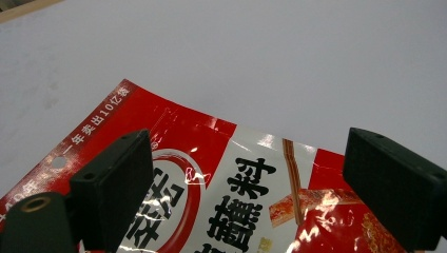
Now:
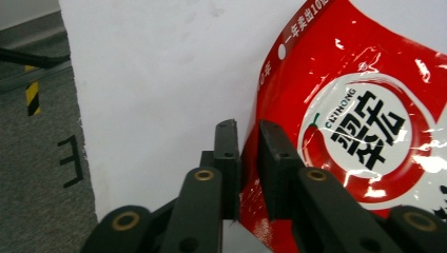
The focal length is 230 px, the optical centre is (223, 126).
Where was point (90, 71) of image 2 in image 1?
out of view
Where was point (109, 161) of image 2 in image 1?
out of view
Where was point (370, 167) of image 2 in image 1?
[143, 247]
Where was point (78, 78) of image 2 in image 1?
out of view
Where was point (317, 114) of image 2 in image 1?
hidden
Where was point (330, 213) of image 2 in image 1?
on the gripper
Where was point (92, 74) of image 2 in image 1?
out of view
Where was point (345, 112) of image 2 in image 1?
hidden
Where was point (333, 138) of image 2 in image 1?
hidden
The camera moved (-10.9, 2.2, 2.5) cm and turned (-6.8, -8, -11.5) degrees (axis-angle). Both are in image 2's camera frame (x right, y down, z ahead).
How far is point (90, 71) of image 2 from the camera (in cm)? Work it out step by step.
Same point in image 1: out of view, so can't triangulate
Depth ~ 16.8 cm
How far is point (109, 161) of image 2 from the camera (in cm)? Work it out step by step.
Same point in image 1: out of view, so can't triangulate
Depth ~ 13.1 cm
